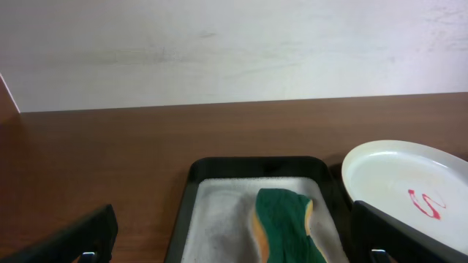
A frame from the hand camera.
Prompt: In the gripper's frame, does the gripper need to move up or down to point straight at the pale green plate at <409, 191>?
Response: down

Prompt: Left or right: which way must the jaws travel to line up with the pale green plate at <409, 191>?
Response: right

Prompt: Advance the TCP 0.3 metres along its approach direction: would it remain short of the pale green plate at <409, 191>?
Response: nope

